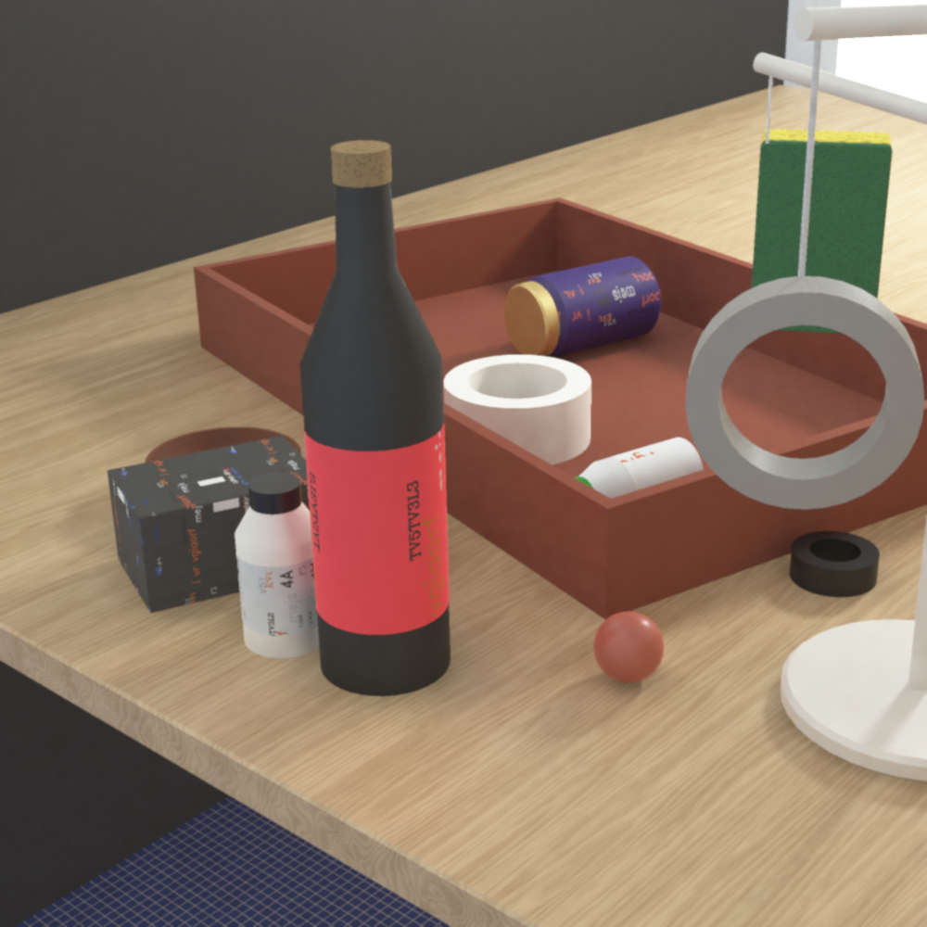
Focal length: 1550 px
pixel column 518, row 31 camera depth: 77.6 inches.
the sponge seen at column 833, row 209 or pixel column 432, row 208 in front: The sponge seen at column 833, row 209.
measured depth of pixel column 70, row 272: 61.2 inches.
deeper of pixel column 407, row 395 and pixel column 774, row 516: Pixel column 774, row 516.
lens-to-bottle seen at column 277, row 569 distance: 34.9 inches.
